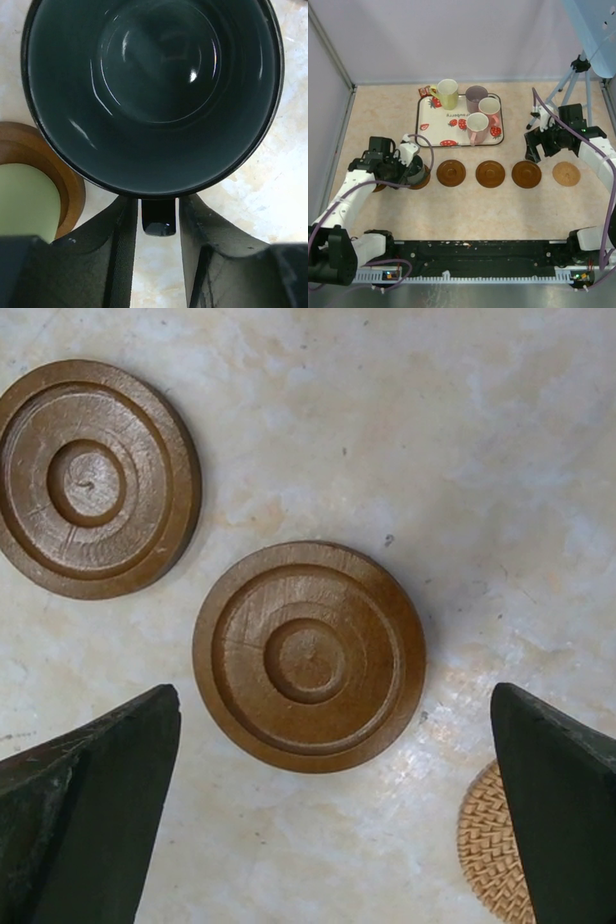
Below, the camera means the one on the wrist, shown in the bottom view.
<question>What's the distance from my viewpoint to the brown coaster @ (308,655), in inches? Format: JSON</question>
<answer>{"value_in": 10.3}</answer>
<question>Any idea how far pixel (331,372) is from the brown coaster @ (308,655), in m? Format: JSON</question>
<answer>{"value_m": 0.127}</answer>
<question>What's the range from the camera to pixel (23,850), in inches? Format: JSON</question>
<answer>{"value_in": 3.1}</answer>
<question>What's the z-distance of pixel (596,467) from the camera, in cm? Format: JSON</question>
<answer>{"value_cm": 22.6}</answer>
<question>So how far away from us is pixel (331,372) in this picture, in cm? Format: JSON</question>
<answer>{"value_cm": 24.4}</answer>
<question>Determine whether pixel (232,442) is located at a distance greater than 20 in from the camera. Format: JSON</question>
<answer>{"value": false}</answer>
